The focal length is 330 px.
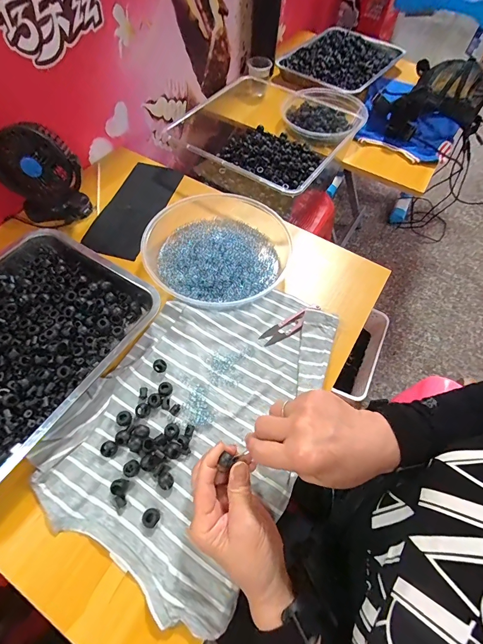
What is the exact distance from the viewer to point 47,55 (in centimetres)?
49.2

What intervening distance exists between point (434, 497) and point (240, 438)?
20.3 centimetres

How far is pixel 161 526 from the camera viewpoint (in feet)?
1.123

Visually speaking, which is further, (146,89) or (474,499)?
(146,89)

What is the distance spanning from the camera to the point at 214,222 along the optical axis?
0.569m

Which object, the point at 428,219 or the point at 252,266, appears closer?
the point at 252,266

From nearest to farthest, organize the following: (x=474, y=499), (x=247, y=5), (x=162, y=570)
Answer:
(x=474, y=499) → (x=162, y=570) → (x=247, y=5)

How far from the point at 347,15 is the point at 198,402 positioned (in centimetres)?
178.9

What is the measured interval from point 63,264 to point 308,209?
0.477m

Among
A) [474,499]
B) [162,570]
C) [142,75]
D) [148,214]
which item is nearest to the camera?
[474,499]

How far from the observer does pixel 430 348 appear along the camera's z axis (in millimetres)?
1091

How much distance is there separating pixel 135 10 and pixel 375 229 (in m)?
1.085

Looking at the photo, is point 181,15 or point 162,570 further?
point 181,15

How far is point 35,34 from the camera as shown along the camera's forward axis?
46.8 centimetres

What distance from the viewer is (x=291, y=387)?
42.7cm

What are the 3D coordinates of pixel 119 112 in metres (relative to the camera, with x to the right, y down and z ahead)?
(-0.248, -0.425, 0.661)

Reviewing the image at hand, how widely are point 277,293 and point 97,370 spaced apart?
0.888ft

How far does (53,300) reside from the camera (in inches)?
18.20

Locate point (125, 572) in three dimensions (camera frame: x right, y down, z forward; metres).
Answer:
(-0.116, 0.249, 0.324)

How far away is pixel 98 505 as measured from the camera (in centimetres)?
34.8

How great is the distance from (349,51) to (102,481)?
1.205 metres

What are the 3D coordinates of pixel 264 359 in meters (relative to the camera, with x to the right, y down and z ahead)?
(0.031, 0.052, 0.444)

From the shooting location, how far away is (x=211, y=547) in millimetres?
289
